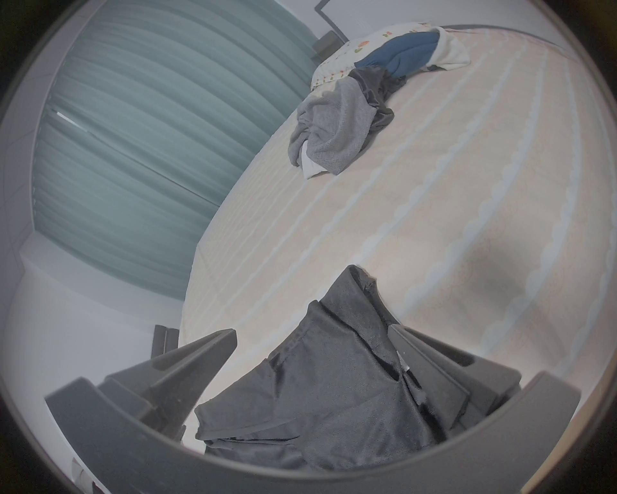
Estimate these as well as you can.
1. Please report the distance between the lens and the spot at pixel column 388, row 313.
The spot at pixel column 388, row 313 sits about 147 mm away.
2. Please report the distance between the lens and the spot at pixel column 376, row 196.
The spot at pixel column 376, row 196 sits about 214 mm away.
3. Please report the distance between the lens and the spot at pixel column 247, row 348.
The spot at pixel column 247, row 348 sits about 276 mm away.
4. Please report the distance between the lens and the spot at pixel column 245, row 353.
The spot at pixel column 245, row 353 sits about 275 mm away.
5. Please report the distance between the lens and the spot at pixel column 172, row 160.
The spot at pixel column 172, row 160 sits about 1033 mm away.
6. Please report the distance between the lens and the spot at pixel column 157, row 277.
The spot at pixel column 157, row 277 sits about 1631 mm away.
